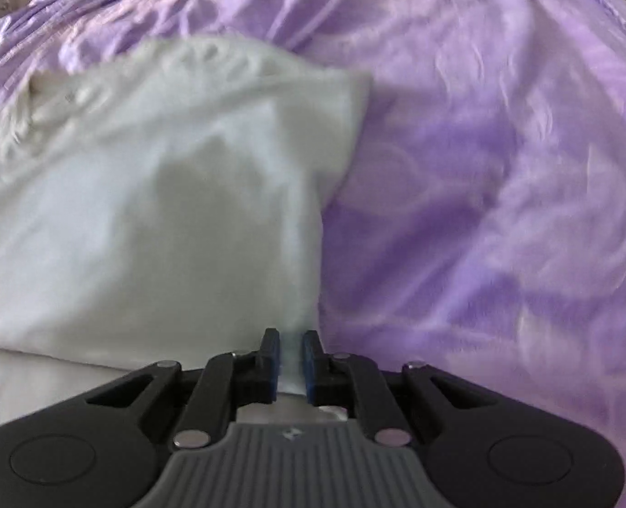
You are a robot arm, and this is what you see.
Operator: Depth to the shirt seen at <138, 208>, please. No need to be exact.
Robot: That's 19 centimetres.
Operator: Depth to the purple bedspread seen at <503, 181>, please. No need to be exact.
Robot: That's 17 centimetres.
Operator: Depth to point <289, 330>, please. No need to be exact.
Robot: That's 15 centimetres.
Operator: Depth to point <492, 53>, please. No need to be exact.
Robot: That's 21 centimetres.
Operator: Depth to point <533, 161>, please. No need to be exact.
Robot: That's 17 centimetres.
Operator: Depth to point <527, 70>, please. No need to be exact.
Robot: That's 20 centimetres.
